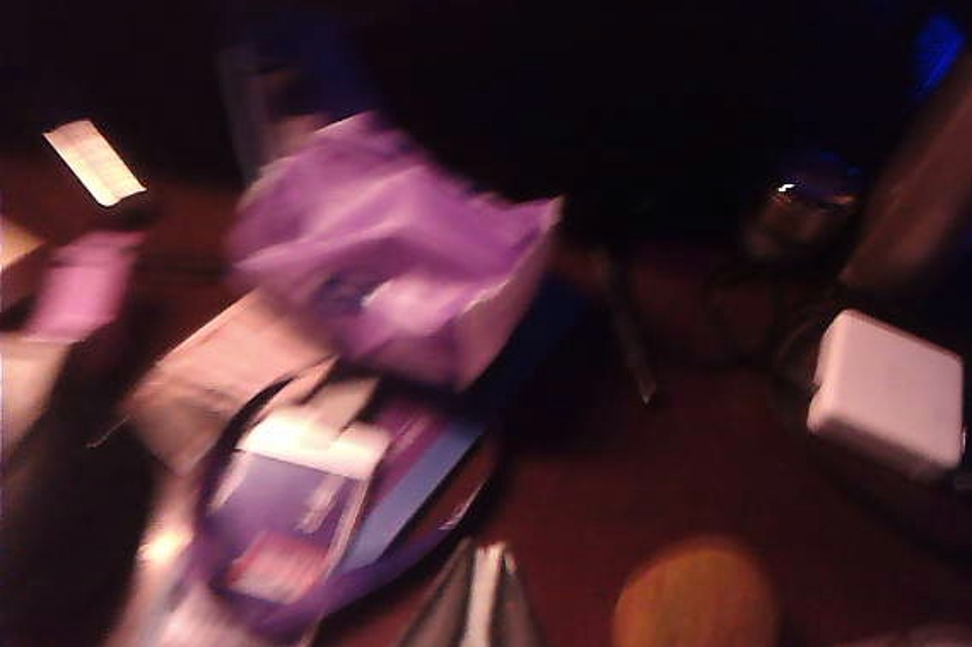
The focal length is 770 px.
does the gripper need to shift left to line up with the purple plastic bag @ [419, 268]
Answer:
yes
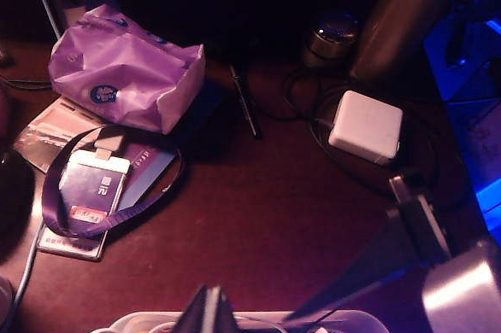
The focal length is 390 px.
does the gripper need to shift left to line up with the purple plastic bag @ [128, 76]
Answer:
yes
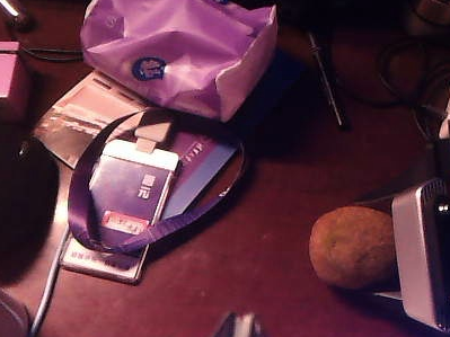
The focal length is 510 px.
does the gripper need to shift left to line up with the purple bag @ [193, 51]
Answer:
yes
